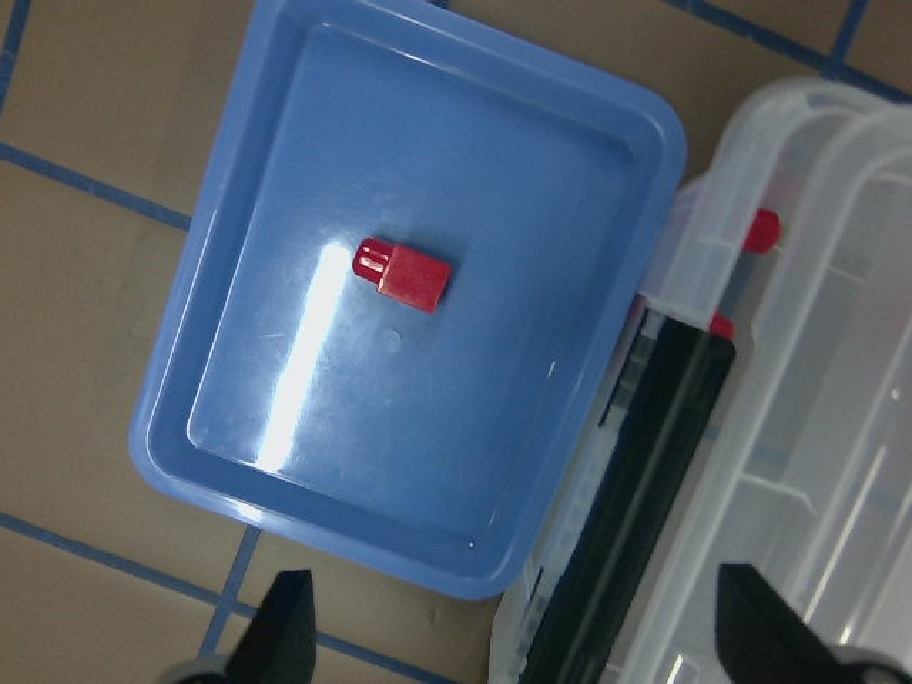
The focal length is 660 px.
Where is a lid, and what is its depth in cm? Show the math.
Pixel: (495, 177)
Edges: (308, 543), (489, 29)
Span in pixels = √((489 − 308)² + (543 − 29)²) = 545 px
Physical span ≈ 33.5 cm
Distance from the camera = focal length × physical span / span in pixels = 660 × 33.5 / 545 = 40.6 cm
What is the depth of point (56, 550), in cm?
45.7
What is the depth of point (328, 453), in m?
0.445
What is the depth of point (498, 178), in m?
0.418
